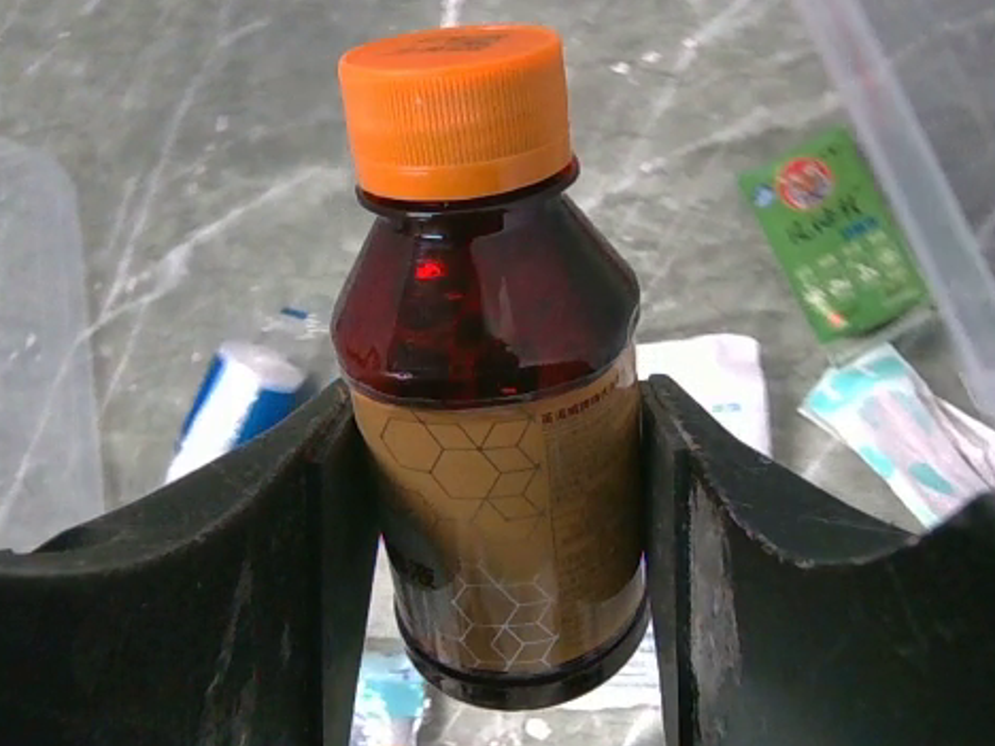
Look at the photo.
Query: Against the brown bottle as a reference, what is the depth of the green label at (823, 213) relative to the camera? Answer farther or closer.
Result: Farther
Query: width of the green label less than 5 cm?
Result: Yep
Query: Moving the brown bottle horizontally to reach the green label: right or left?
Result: Right
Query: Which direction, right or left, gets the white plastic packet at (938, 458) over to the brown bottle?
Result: Left
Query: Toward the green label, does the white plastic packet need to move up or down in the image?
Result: Up
